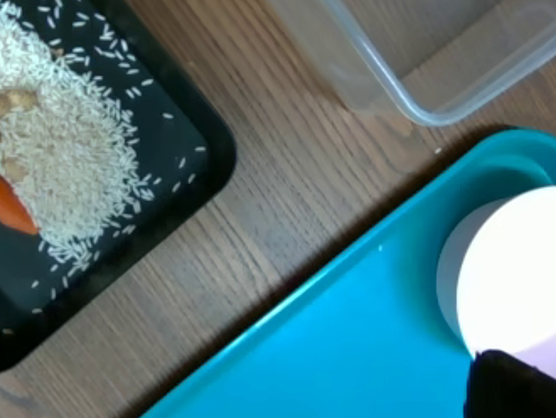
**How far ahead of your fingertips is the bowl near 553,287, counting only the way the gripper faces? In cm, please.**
About 19.9 centimetres.

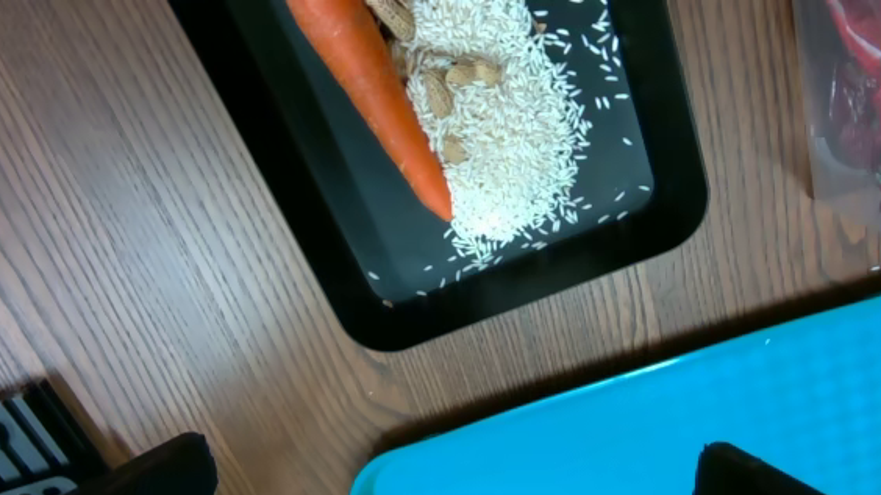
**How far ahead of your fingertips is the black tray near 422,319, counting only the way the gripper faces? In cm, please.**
About 17.4 centimetres.

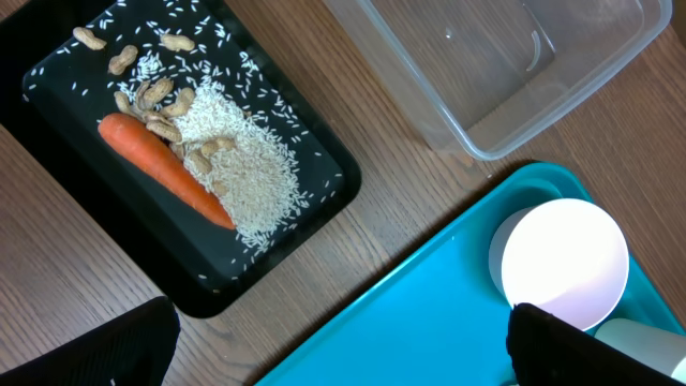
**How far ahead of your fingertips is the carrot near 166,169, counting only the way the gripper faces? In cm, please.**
About 19.5 centimetres.

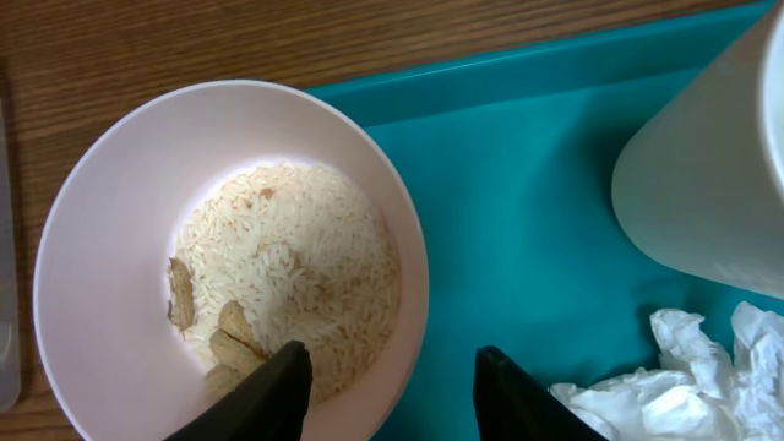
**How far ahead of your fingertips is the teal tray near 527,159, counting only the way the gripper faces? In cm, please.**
About 7.6 centimetres.

